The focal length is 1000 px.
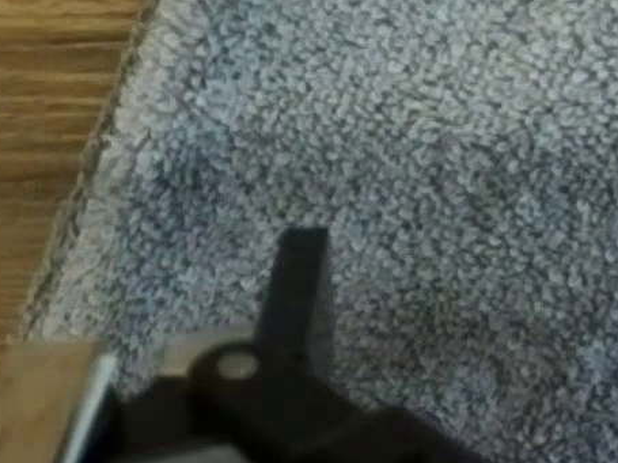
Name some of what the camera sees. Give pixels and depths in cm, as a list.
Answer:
- towel (516, 29): 18.4 cm

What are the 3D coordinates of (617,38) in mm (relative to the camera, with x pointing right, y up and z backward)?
(58, 36, -181)

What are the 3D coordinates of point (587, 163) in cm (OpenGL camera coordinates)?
(5.4, 1.3, -18.9)

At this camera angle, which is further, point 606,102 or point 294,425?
point 606,102

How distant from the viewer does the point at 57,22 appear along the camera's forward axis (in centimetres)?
20.5

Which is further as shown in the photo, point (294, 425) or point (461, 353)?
point (461, 353)

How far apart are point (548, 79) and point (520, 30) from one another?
0.01 m

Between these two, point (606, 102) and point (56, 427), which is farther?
point (606, 102)

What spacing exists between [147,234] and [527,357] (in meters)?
0.08

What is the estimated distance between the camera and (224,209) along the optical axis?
0.20 metres

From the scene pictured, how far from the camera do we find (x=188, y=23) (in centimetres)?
18.2

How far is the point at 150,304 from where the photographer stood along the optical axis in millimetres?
207

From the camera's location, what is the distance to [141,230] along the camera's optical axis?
0.20 meters

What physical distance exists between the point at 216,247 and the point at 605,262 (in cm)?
7.8

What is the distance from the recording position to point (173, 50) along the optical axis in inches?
7.25

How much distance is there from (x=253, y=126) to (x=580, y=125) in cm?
6.3

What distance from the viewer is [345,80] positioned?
7.46 inches

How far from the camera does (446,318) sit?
20.5 centimetres
